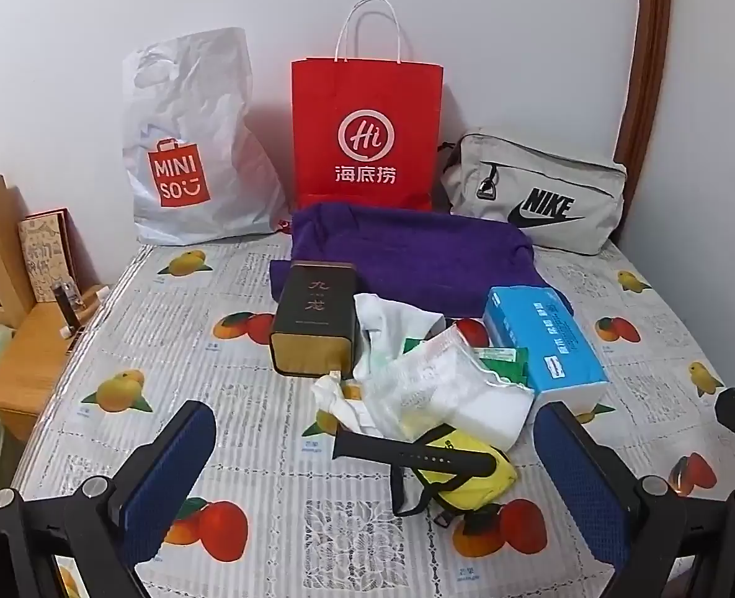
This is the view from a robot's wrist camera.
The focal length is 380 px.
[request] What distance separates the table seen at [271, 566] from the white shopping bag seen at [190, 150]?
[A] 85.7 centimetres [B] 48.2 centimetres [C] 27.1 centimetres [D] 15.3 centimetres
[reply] [B] 48.2 centimetres
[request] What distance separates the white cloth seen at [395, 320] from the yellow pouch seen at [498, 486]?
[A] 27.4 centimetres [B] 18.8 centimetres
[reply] [B] 18.8 centimetres
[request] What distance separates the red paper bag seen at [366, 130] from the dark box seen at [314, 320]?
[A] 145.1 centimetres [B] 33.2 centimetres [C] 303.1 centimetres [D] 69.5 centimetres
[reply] [B] 33.2 centimetres
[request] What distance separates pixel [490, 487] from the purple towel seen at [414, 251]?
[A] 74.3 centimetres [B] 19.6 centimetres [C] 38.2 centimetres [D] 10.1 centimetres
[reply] [C] 38.2 centimetres
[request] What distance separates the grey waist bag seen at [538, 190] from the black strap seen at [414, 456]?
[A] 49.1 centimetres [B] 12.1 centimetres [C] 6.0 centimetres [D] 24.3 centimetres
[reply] [A] 49.1 centimetres
